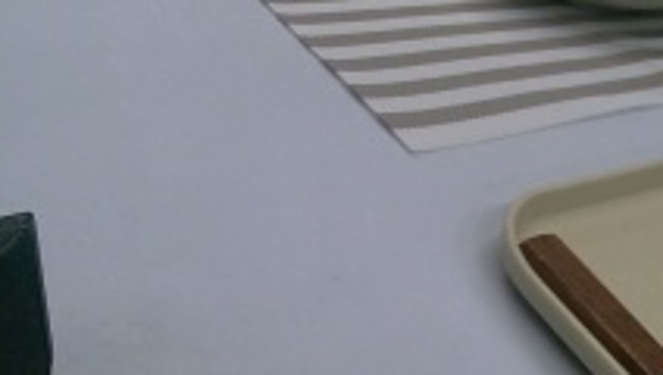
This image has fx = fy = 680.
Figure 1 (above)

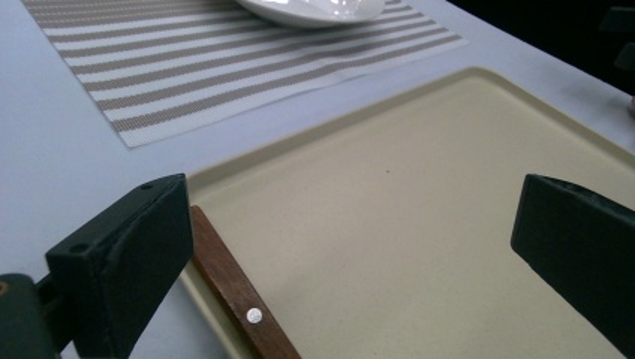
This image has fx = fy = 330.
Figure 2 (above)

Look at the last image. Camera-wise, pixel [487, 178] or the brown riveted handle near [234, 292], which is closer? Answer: The brown riveted handle near [234, 292].
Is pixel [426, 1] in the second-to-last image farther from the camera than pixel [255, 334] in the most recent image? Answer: Yes.
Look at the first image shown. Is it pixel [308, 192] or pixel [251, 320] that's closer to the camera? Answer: Pixel [251, 320].
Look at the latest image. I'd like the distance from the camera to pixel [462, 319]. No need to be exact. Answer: 165 millimetres.
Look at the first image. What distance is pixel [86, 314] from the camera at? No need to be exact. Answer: 179 millimetres.
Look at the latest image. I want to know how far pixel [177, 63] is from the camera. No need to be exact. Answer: 256 millimetres.
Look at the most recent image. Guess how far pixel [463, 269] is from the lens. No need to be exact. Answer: 185 millimetres.
